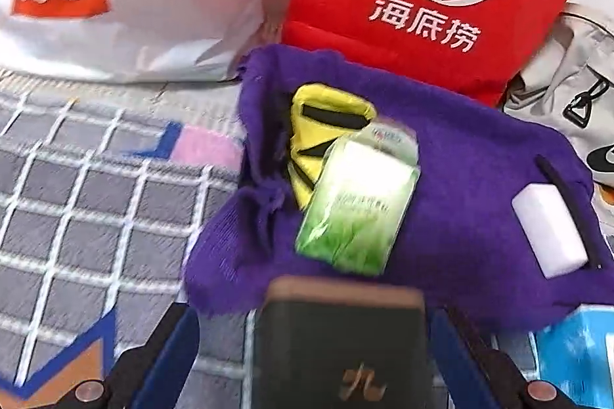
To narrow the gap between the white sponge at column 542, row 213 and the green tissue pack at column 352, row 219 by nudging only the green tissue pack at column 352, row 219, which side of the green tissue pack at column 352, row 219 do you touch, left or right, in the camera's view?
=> left
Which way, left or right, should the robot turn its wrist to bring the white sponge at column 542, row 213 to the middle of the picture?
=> right
